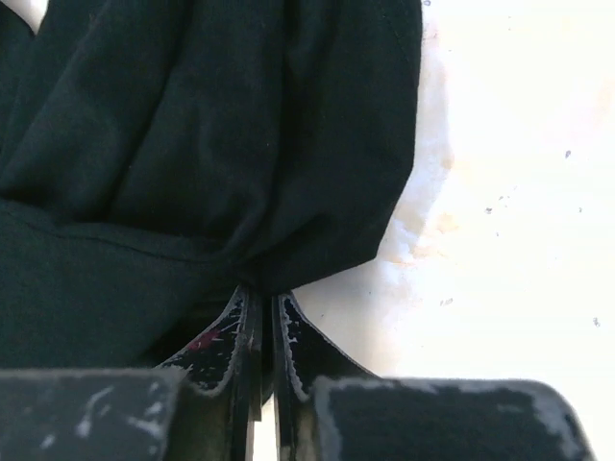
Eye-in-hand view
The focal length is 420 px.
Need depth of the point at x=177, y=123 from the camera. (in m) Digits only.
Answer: 0.132
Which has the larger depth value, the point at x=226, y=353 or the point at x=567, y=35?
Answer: point at x=567, y=35
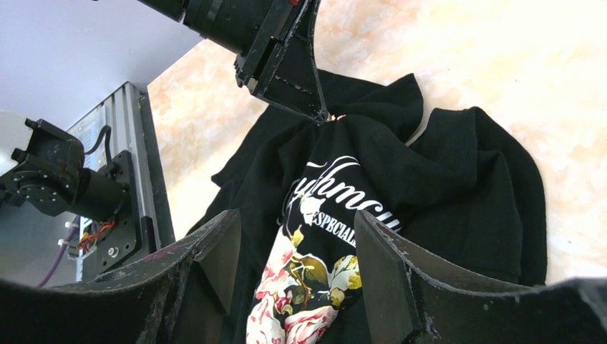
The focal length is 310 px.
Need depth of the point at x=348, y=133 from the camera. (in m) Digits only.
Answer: 0.277
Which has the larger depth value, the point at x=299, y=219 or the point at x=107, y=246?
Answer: point at x=107, y=246
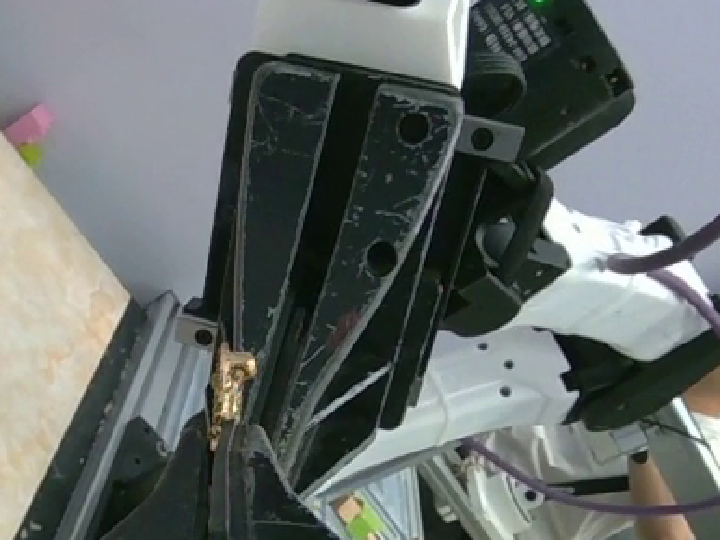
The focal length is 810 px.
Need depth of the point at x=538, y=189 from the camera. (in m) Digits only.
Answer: 0.328
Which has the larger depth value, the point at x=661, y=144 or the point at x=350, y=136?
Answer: point at x=661, y=144
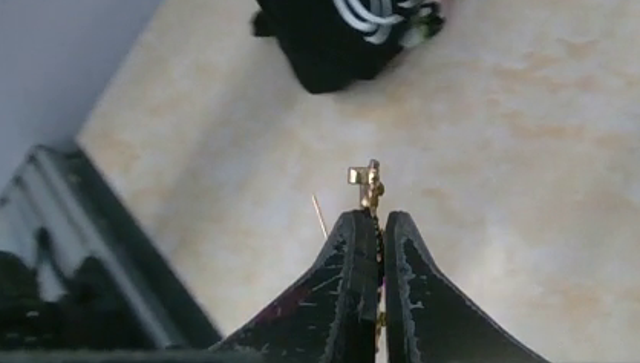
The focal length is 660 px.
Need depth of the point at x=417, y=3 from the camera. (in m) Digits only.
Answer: 0.437
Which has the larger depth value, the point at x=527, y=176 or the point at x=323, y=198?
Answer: point at x=323, y=198
